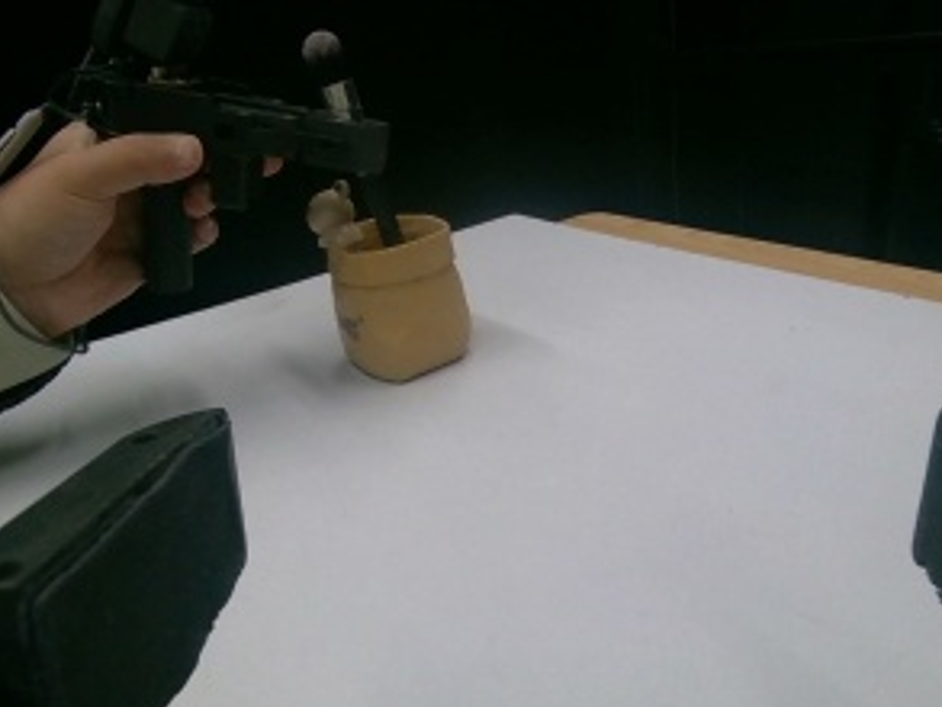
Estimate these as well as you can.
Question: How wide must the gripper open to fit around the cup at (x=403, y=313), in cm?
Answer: I'd say 7 centimeters.

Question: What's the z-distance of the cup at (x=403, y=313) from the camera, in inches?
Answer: Close to 15 inches.

